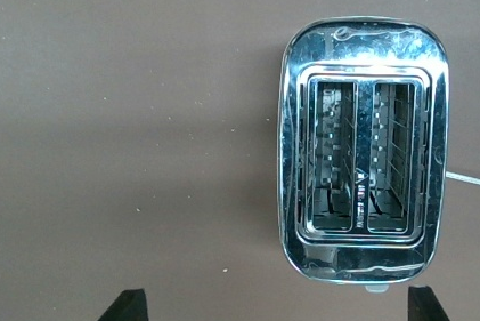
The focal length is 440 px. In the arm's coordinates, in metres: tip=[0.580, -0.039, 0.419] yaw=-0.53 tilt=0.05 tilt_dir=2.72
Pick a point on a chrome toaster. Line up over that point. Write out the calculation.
Chrome toaster: pixel (363, 167)
Going straight down, the gripper lands at: (304, 167)
Offset right in the image: about 0.053 m
Offset up in the image: about 0.000 m
Image right, in the arm's axes = (cos(yaw), sin(yaw)) = (cos(-0.53), sin(-0.53)) = (0.863, -0.506)
Image up, in the arm's axes = (-sin(yaw), cos(yaw)) = (0.506, 0.863)
Move = offset right * image right + offset up * image up = 0.053 * (0.863, -0.506) + 0.000 * (0.506, 0.863) = (0.046, -0.027) m
New position = tip + move = (0.580, -0.039) + (0.046, -0.027) = (0.626, -0.066) m
Distance to move = sqrt(0.046^2 + (-0.027)^2) = 0.053 m
Lined up already (within 0.02 m)? 0.053 >= 0.02, so no
